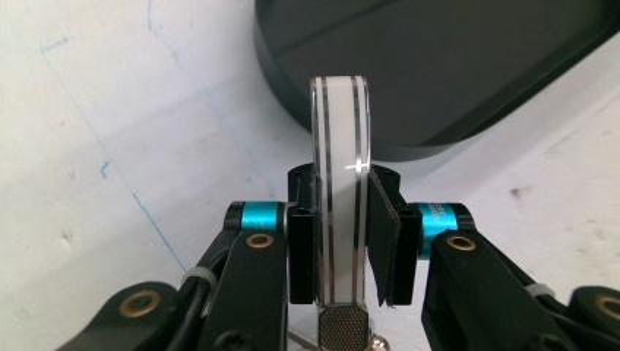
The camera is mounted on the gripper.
distance from the white key fob seen at x=339, y=182 to the spot at x=563, y=70 is roughly 0.213 meters
The camera sees the white key fob seen at x=339, y=182 at a depth of 0.090 meters.
The distance between the camera and the spot at x=129, y=189 comes out to 0.149 meters.
